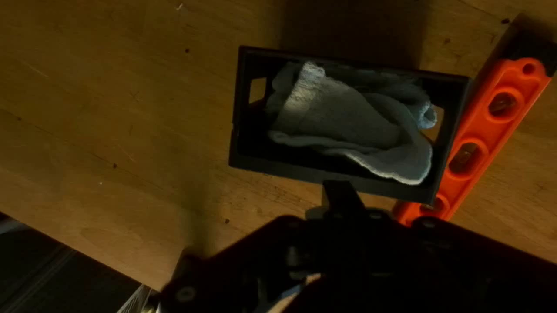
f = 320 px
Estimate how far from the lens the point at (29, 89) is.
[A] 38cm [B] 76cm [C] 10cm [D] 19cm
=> A
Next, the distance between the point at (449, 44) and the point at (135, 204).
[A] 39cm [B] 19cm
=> A
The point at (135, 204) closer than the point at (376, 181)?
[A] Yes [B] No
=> B
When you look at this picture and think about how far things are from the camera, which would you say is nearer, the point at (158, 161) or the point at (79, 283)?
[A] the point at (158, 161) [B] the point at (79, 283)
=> A
